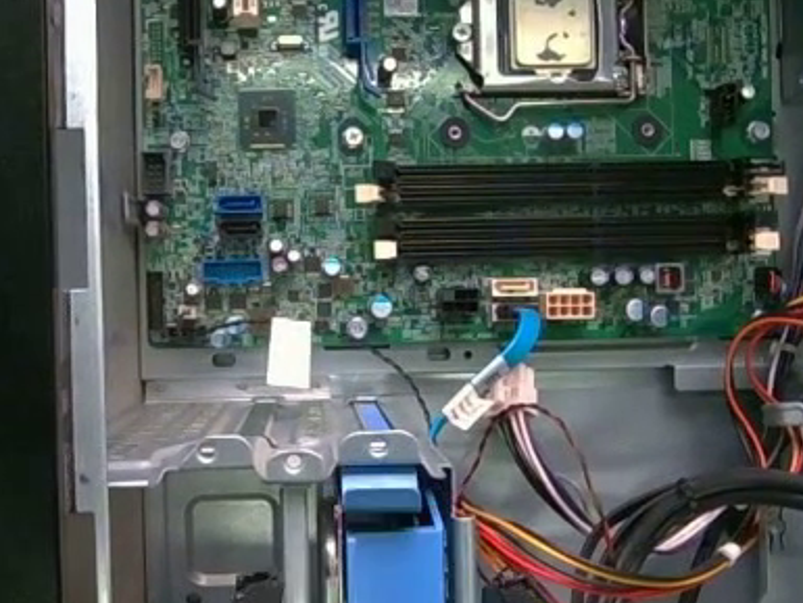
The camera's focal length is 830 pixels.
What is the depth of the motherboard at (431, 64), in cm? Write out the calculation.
Real size ≈ 24.6 cm
Endpoints: (141, 68), (773, 61)
Size in pixels = √((773 - 141)² + (68 - 61)²) = 632 px
Depth = focal length × real size / size in pixels = 830 × 24.6 / 632 = 32.3 cm
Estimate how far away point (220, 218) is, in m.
0.31
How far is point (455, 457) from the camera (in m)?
0.33
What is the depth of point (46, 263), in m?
0.16
